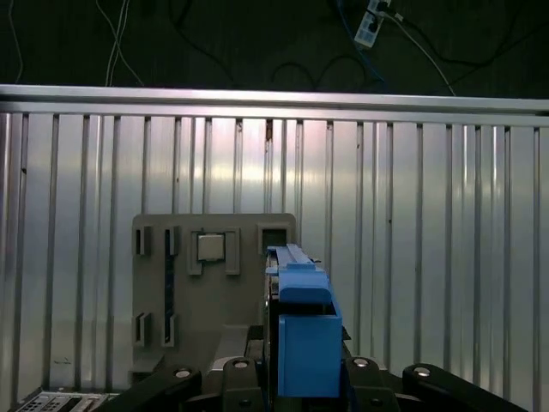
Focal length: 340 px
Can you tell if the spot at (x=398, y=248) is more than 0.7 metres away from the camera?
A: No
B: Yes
A
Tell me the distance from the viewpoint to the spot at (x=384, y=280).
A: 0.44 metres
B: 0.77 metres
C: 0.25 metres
A
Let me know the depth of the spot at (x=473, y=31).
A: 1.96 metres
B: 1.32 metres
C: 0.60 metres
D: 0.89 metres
B
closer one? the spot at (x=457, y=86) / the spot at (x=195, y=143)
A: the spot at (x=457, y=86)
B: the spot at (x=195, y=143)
B
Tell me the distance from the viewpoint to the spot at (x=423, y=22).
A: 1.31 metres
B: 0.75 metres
A
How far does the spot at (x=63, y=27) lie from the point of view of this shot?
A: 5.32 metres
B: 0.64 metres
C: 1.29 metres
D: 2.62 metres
C
